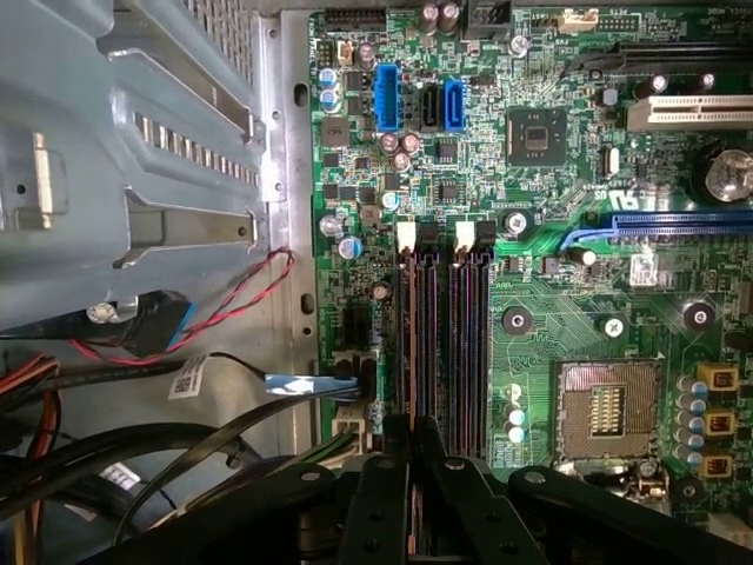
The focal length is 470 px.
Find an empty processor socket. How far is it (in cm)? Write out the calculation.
Location: (606, 406)
Opposite edges: (557, 410), (655, 410)
Size in the image = 655 - 557 = 98 px
Real size ≈ 4.1 cm
Distance = focal length * real size / size in the image = 470 * 4.1 / 98 = 19.7 cm
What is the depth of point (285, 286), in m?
0.20
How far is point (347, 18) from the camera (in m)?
0.17
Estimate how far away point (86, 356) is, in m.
0.19
